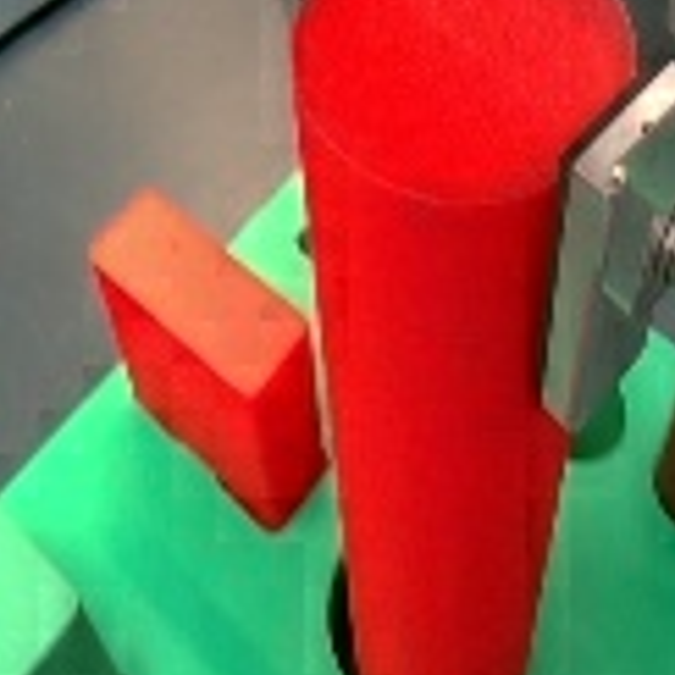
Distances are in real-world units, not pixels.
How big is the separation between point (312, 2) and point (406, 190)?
3.2 centimetres

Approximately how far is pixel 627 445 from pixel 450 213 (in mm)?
176

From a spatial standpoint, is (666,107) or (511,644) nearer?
(666,107)

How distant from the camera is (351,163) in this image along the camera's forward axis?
115 millimetres

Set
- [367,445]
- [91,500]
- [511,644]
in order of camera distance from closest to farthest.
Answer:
[367,445]
[511,644]
[91,500]

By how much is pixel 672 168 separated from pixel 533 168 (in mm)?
18

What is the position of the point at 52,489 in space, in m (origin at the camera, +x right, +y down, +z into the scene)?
(-0.087, 0.035, 0.272)

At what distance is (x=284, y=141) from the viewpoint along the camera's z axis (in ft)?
1.349

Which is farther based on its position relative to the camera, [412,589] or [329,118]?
[412,589]

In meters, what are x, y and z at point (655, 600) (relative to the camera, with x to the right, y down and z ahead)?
(0.092, 0.057, 0.240)

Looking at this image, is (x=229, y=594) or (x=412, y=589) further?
(x=229, y=594)

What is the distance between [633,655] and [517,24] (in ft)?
0.518

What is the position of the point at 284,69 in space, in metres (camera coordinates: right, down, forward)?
(-0.025, -0.099, 0.435)

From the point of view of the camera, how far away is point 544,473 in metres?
0.157

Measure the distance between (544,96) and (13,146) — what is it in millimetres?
351

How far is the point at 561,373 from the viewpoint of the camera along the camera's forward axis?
12.7 cm

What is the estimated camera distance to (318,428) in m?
0.255

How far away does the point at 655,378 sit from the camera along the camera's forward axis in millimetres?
277

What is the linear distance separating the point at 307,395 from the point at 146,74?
0.238 metres

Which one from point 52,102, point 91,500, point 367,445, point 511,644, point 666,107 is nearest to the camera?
point 666,107

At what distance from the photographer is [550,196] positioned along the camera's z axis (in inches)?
4.41

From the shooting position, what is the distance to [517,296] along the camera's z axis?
12.2cm

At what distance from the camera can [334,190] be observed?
0.122 meters
